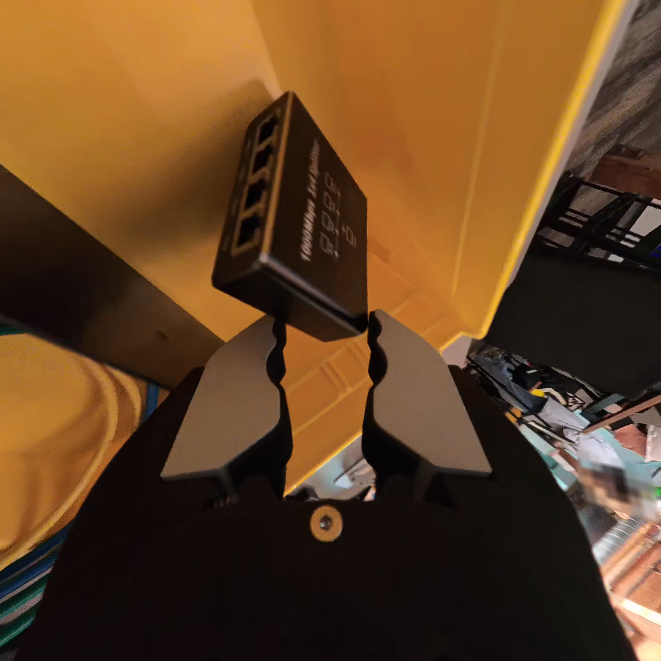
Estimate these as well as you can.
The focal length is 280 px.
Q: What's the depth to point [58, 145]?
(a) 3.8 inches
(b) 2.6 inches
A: a
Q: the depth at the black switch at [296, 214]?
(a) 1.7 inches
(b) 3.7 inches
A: b
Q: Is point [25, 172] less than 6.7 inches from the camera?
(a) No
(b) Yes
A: b
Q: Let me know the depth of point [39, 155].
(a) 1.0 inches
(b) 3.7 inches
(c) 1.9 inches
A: b
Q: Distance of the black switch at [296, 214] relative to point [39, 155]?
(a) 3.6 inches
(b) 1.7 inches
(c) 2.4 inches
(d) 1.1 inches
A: a
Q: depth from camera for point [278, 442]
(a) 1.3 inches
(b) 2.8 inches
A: b
